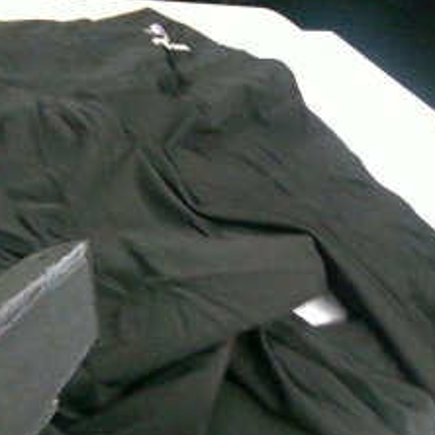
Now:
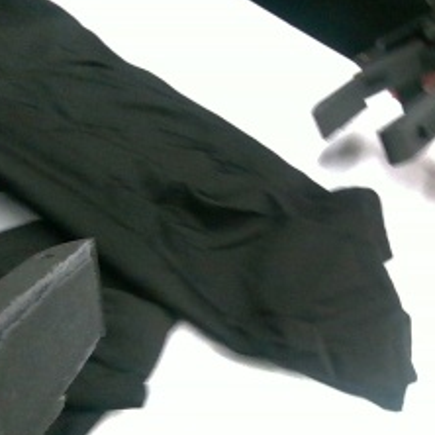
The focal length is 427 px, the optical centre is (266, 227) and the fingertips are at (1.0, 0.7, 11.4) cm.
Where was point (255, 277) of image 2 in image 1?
out of view
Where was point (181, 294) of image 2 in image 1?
out of view
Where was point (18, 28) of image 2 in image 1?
[307, 144]
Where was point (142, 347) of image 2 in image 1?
out of view
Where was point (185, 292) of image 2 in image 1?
out of view
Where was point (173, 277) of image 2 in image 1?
out of view
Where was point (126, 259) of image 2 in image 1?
[421, 365]
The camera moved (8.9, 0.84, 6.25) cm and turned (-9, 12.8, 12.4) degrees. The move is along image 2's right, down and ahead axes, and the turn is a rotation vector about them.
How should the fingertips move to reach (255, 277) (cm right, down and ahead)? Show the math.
Match in image 1: out of view, so can't triangulate
Depth by eye ~ 19.6 cm
Right of the camera = (x - centre x) * depth / focal length = (255 - 266) * 19.6 / 427 = -0.5 cm
Down from the camera = (y - centre y) * depth / focal length = (277 - 227) * 19.6 / 427 = 2.3 cm
Offset = (right, down, depth) - fingertips = (-0.5, 2.3, 19.6) - (1.0, 0.7, 11.4) = (-1.5, 1.6, 8.2) cm
Between the fingers? no
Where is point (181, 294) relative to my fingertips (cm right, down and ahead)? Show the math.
Match in image 1: out of view, so can't triangulate
Depth by eye ~ 16.6 cm
Right of the camera = (x - centre x) * depth / focal length = (181 - 266) * 16.6 / 427 = -3.3 cm
Down from the camera = (y - centre y) * depth / focal length = (294 - 227) * 16.6 / 427 = 2.6 cm
Offset = (right, down, depth) - fingertips = (-3.3, 2.6, 16.6) - (1.0, 0.7, 11.4) = (-4.3, 1.9, 5.2) cm
Between the fingers? no
